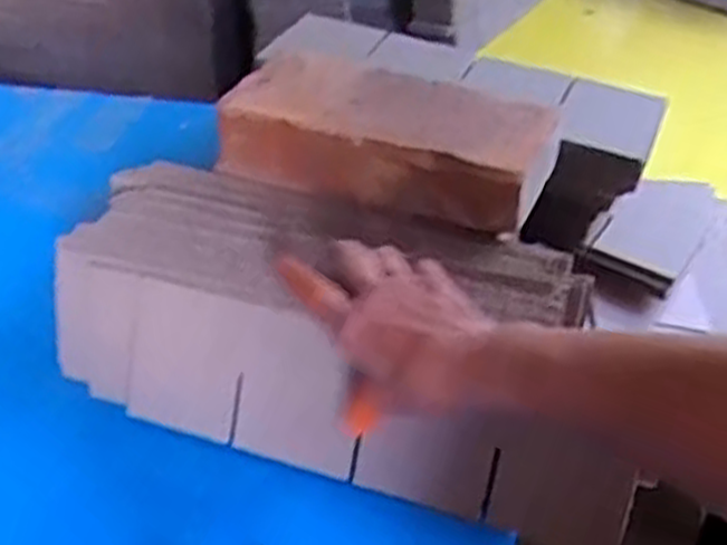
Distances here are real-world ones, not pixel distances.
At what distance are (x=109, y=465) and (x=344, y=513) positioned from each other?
6.44 inches

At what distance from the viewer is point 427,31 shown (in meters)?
2.279

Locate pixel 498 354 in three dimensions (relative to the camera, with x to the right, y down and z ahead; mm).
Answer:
(68, 41, 452)

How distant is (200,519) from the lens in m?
0.561

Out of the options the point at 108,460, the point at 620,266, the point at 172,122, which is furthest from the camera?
the point at 172,122

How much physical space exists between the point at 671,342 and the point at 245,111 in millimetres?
408

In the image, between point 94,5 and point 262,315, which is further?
point 94,5

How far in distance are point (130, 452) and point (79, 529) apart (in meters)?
0.061

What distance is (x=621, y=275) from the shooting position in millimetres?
759

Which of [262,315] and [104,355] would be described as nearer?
[262,315]

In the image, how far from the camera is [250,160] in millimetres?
711

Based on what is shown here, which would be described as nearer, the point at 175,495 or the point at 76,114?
the point at 175,495

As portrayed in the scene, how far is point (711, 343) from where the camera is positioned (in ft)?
1.272

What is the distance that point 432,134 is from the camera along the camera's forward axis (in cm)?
69.4

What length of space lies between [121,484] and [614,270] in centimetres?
43.9

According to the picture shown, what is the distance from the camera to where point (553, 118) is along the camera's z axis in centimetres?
65.5

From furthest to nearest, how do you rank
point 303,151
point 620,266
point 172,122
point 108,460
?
point 172,122 → point 620,266 → point 303,151 → point 108,460

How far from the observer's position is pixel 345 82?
2.334 ft

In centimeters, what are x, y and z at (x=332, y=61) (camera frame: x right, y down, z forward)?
(-2.6, -17.4, 74.1)

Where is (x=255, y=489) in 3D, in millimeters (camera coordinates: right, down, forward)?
(-70, 141, 581)

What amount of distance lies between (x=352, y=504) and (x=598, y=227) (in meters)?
0.342

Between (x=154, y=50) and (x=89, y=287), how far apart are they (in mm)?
1173

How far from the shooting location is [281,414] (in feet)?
1.952
